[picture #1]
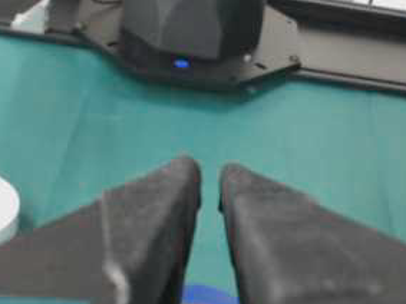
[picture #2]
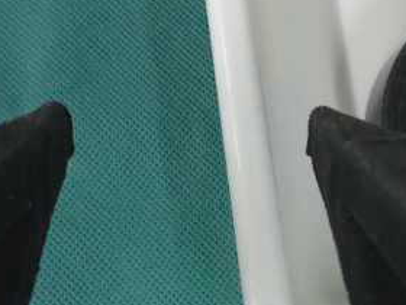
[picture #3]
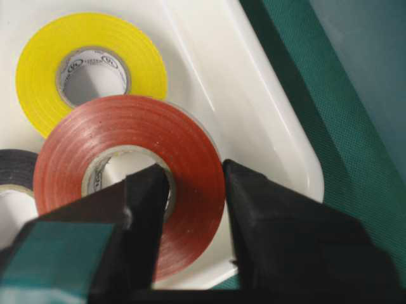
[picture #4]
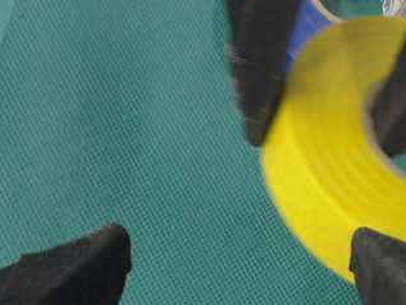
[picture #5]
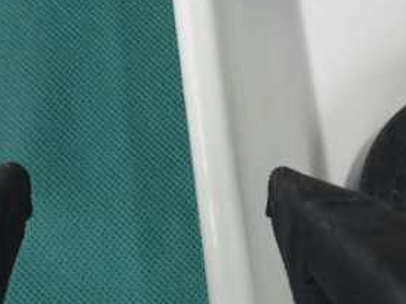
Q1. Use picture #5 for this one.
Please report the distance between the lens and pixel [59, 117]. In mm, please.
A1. about 260 millimetres

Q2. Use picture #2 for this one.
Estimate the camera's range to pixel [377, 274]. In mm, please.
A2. about 129 millimetres

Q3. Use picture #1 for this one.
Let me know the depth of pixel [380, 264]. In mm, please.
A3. about 99 millimetres

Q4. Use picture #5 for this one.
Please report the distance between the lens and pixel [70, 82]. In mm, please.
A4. about 262 millimetres

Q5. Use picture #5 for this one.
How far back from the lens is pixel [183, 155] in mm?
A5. about 260 millimetres

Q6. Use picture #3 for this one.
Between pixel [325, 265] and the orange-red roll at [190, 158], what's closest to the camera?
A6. pixel [325, 265]

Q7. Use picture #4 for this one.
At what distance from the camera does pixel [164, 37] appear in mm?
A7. about 279 millimetres

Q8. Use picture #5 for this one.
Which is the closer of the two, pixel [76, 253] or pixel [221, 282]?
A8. pixel [221, 282]

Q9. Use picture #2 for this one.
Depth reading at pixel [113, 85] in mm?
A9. about 255 millimetres

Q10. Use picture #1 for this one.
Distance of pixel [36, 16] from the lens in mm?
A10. about 822 millimetres

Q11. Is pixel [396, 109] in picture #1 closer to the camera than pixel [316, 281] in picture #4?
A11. nope

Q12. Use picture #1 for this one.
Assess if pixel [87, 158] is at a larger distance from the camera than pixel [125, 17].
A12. nope

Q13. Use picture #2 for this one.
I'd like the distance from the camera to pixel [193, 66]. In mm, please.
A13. about 257 millimetres

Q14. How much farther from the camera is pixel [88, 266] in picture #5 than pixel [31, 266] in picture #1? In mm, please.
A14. 152 millimetres

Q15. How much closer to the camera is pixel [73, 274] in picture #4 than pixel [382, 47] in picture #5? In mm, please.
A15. 152 millimetres

